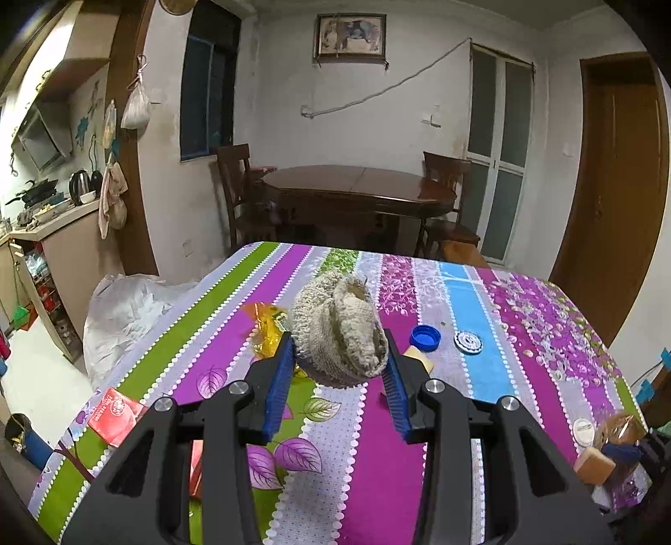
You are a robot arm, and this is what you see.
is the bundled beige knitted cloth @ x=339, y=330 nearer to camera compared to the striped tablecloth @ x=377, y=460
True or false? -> true
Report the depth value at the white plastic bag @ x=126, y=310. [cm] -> 90.5 centimetres
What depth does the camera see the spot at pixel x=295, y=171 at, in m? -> 1.567 metres
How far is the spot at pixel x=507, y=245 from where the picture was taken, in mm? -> 2168 millimetres
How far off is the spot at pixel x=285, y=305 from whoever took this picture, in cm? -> 36.8 centimetres
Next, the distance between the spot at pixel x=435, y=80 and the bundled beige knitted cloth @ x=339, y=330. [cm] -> 234.4 centimetres
